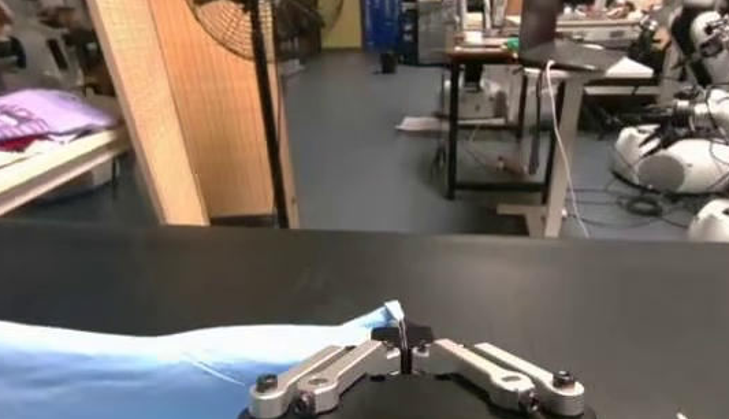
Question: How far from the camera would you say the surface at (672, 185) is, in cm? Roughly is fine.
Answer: 222 centimetres

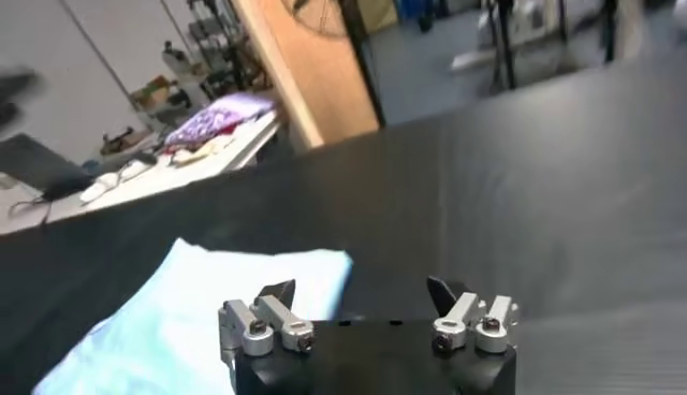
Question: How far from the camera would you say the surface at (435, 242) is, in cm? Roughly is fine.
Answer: 41 centimetres

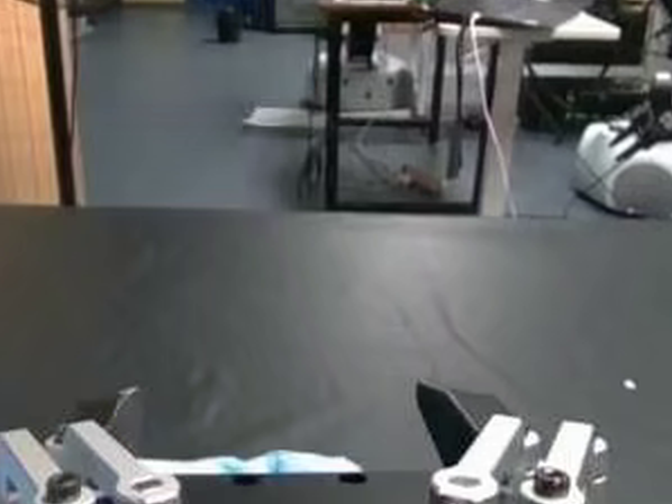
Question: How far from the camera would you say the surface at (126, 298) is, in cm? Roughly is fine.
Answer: 49 centimetres

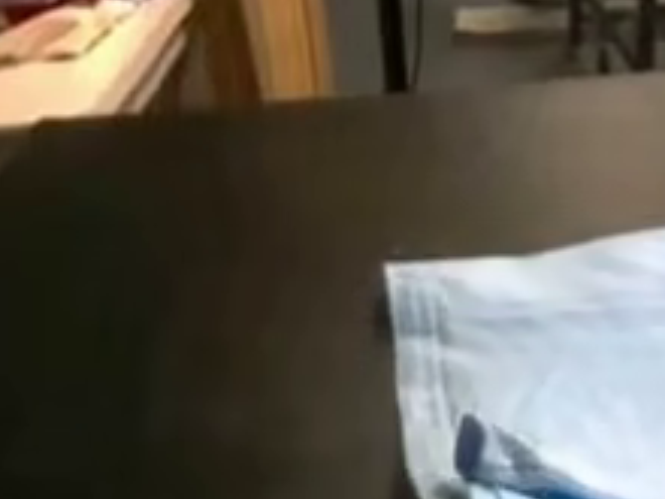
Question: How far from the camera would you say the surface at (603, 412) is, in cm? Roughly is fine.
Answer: 32 centimetres

